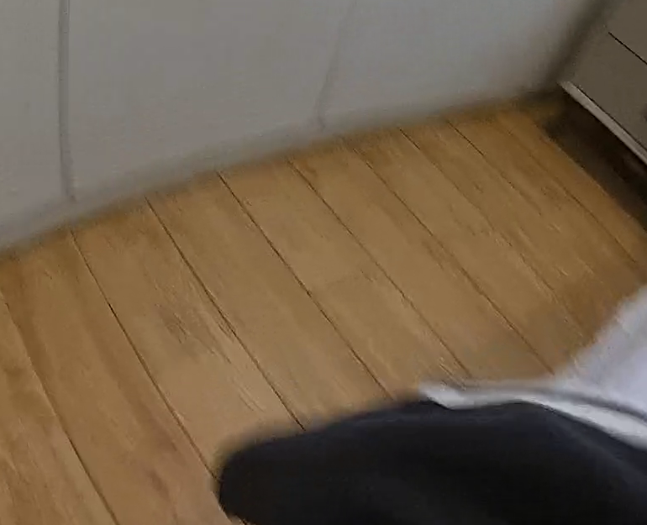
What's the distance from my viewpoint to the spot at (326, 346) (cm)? 83.9 cm
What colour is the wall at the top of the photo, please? The wall is a pale greyish white.
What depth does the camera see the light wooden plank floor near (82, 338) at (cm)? 77.1 cm
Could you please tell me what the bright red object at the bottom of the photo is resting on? That object is black, not red.
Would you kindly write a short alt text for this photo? A wood-look plank floor meets a wall, with a blurry rounded object in the foreground.
